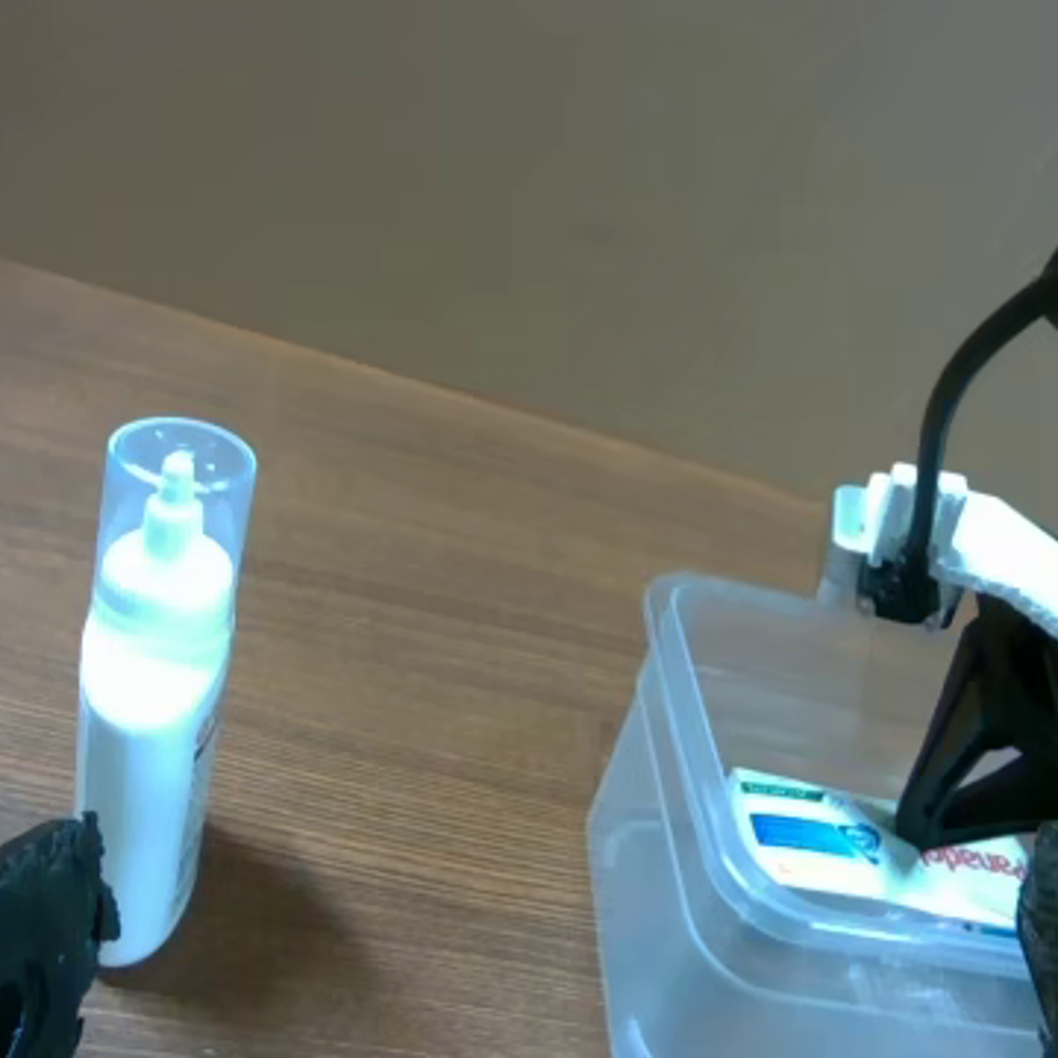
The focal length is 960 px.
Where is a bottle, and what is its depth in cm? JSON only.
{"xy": [177, 480], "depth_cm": 19.8}
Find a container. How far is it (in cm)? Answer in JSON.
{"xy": [753, 968], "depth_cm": 20.8}
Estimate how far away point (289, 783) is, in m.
0.308
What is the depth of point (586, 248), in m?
0.558
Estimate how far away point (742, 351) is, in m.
0.594
